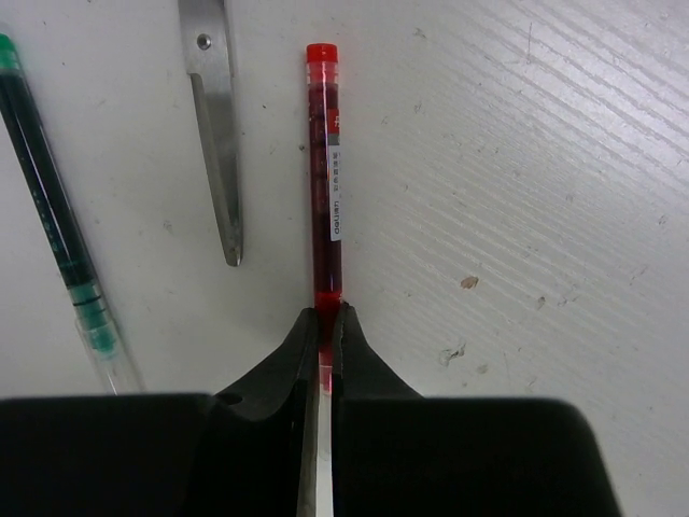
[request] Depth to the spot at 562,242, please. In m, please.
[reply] 0.134 metres
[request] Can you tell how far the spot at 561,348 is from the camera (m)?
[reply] 0.143 metres
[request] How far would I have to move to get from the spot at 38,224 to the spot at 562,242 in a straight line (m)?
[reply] 0.185 metres
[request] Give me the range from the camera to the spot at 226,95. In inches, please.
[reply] 5.2 inches
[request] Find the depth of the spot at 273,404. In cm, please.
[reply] 6.9 centimetres
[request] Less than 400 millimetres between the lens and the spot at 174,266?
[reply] yes
